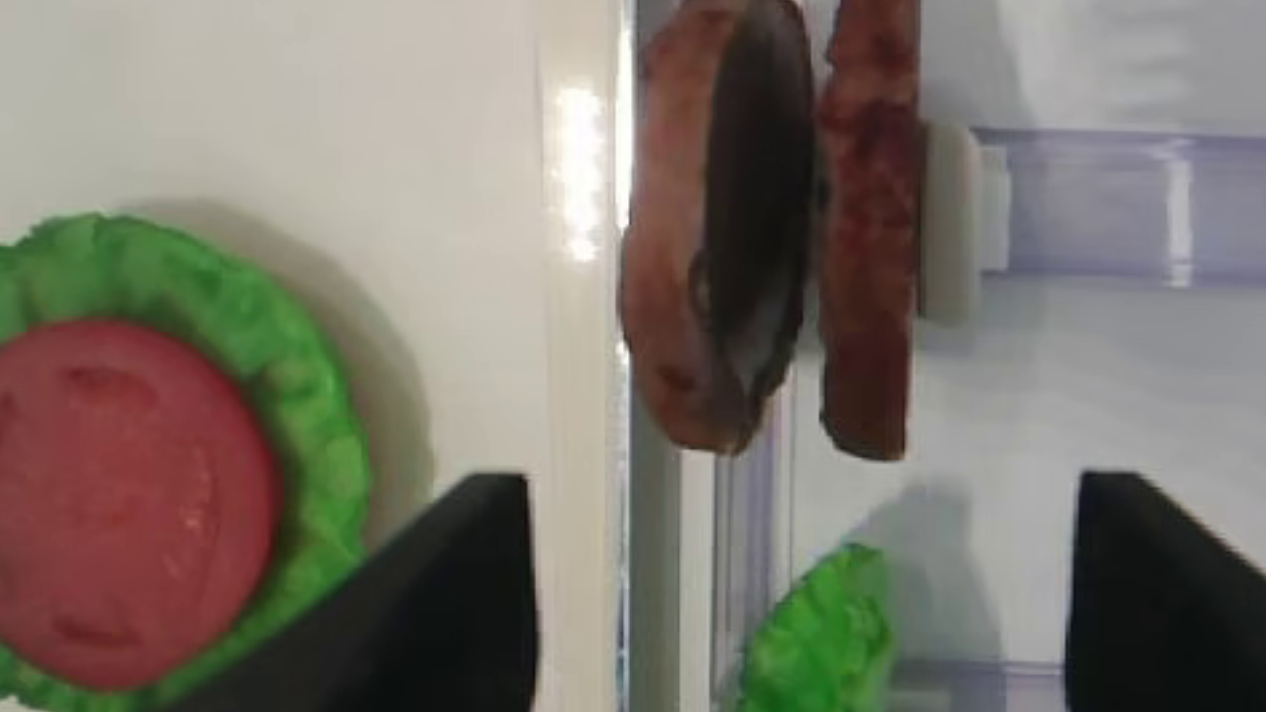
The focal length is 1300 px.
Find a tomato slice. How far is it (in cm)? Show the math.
Pixel: (111, 477)
Opposite edges: (111, 319), (111, 689)
Size in pixels = 689 - 319 = 370 px
Physical size ≈ 8.2 cm
Depth = focal length * physical size / size in pixels = 1300 * 8.2 / 370 = 28.8 cm
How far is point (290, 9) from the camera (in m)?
0.300
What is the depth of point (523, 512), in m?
0.111
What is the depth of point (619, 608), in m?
0.308
